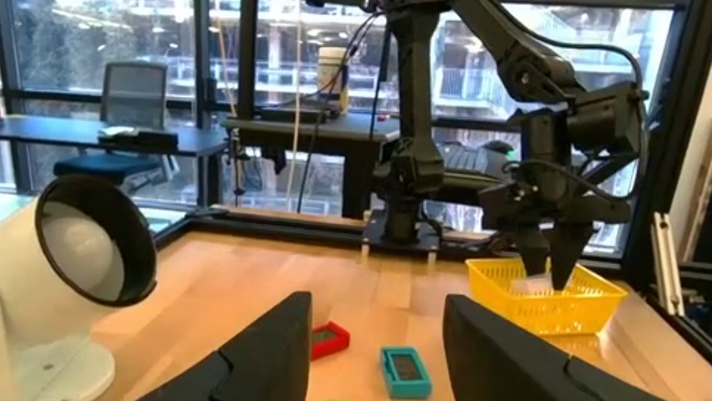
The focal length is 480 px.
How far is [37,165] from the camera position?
3319 millimetres

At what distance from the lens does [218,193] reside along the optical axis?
2464 millimetres

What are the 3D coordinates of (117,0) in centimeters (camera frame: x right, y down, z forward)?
(-157.1, -130.9, 311.9)

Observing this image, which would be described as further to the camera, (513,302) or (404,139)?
(404,139)

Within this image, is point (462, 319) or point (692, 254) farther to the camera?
point (692, 254)

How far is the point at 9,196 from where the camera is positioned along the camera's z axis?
10.939ft

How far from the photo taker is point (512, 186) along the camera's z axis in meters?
0.557

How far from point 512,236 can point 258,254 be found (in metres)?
0.374

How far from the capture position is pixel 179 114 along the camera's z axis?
3290mm

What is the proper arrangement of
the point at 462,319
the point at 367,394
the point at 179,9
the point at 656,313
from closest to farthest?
the point at 462,319 < the point at 367,394 < the point at 656,313 < the point at 179,9

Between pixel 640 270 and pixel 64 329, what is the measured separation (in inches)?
29.68

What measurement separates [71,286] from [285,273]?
0.380 meters

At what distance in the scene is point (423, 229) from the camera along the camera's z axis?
32.83 inches

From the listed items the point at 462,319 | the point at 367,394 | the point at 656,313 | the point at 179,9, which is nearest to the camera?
the point at 462,319

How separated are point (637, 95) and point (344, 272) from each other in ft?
1.367

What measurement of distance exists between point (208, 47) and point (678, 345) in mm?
3172

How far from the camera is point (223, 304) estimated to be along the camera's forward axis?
0.562 meters

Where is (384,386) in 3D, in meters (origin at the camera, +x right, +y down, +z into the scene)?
(0.025, 0.172, 0.432)

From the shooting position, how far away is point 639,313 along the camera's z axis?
639 millimetres

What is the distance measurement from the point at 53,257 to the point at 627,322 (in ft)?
2.093

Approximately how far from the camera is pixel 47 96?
3.268m

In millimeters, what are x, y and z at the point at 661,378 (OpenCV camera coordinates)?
(311, 182, 488)

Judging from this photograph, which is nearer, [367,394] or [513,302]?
[367,394]
